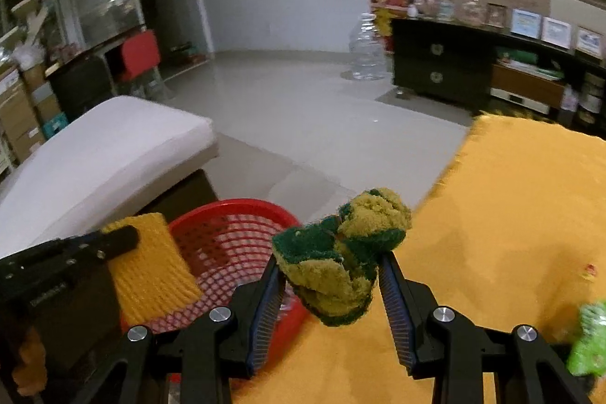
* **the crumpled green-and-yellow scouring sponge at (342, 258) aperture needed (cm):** 4.9
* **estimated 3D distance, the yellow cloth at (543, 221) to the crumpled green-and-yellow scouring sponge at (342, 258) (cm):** 26.8
